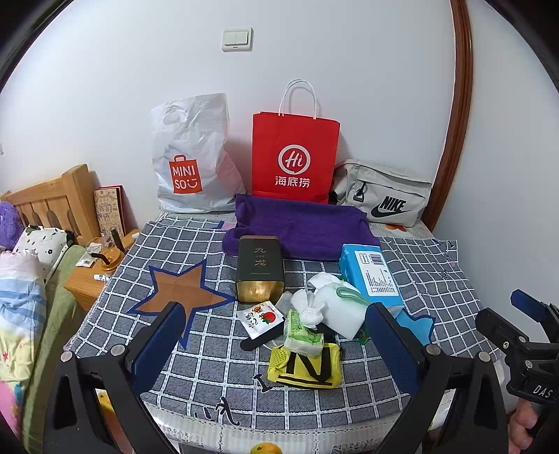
Q1. Turned upside down by a half turn, would the image show the grey Nike bag at 383,197 in its right half?
A1. No.

Q2. Suppose the image were accidentally flipped left-to-right. On which side of centre would the brown star then be, right or left?
A2. Right.

Q3. If a sheet slid horizontally across the camera's lens and covered the blue tissue pack at 372,274 before the brown star, which side did it come in from, right or left?
A3. Right.

